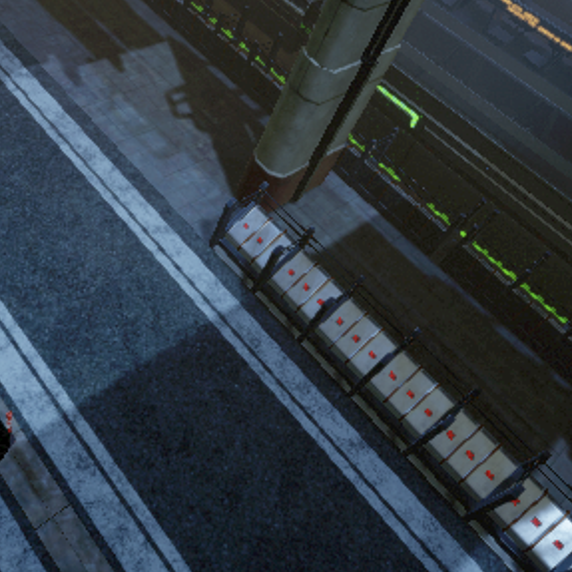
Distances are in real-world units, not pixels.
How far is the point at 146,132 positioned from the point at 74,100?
174 cm

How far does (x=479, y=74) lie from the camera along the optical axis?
51.6 feet

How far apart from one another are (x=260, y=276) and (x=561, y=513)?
222 inches

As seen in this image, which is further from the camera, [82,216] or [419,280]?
[419,280]

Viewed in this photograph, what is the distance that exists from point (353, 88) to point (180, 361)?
5.53 m

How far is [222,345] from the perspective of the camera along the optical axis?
10946 mm

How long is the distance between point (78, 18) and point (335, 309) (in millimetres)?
9706

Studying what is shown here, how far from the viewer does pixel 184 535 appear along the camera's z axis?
29.7 ft

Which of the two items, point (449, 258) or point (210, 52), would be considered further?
point (210, 52)

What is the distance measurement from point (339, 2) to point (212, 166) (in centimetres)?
484

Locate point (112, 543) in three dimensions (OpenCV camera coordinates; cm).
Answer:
(-235, 339, 863)

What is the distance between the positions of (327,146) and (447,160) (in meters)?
3.41

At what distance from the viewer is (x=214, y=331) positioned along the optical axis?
36.2 feet

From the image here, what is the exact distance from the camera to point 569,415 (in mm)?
12908

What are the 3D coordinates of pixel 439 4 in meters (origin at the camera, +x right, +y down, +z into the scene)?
(3.27, -6.20, 14.23)

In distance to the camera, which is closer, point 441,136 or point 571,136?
point 441,136

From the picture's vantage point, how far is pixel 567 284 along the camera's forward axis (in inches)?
557

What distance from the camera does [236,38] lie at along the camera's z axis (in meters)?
14.6

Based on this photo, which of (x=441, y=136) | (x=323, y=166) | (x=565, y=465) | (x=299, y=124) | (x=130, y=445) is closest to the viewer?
(x=130, y=445)

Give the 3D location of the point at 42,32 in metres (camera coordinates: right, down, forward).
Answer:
(-5.75, -6.04, 13.88)

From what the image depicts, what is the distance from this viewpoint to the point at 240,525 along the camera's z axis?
371 inches

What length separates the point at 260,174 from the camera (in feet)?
39.8

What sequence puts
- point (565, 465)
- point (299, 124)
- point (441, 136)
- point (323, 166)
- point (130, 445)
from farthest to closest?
point (441, 136)
point (323, 166)
point (565, 465)
point (299, 124)
point (130, 445)
